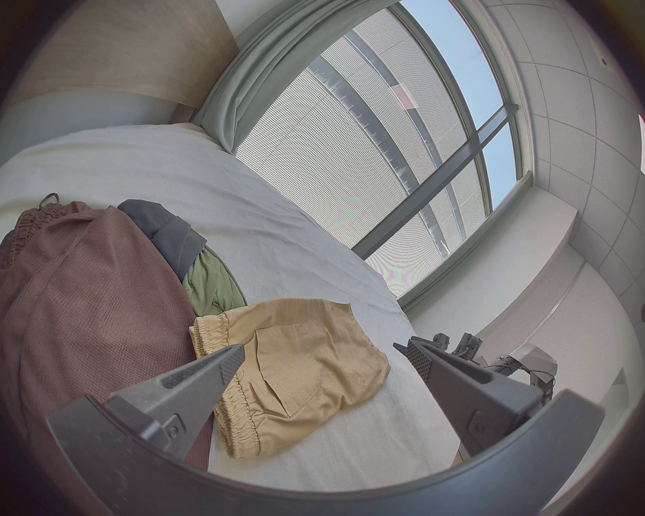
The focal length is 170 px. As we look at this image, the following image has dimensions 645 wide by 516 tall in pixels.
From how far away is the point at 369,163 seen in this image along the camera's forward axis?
3.878 ft

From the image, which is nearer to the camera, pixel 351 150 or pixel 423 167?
pixel 351 150

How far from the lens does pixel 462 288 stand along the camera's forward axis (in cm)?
169.8

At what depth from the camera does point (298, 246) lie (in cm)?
65.1

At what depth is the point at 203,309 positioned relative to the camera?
0.20 meters

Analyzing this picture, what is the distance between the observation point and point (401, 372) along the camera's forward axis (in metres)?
0.53

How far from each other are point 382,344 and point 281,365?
0.50 metres

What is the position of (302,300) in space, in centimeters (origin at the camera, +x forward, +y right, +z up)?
(31.8, -3.6, -7.8)

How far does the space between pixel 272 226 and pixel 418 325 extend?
210.3 centimetres

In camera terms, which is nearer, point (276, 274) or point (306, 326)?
point (306, 326)

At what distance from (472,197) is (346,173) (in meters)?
1.56

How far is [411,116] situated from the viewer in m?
1.00

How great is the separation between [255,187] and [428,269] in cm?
207.7

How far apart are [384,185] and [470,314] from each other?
1687 mm

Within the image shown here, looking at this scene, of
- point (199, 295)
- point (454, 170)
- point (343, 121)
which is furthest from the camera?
point (454, 170)

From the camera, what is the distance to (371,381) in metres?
0.34

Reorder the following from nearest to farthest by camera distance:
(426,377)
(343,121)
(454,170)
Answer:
(426,377) < (343,121) < (454,170)

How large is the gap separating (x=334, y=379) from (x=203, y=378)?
0.32 meters

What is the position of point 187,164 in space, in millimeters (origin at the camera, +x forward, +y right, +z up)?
(403, -407, 284)

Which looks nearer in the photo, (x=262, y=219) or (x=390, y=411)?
(x=390, y=411)

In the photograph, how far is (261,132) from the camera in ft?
2.86

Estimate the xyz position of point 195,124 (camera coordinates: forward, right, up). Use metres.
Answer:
(0.662, -0.687, 0.729)

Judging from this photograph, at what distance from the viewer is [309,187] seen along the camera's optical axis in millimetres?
1186
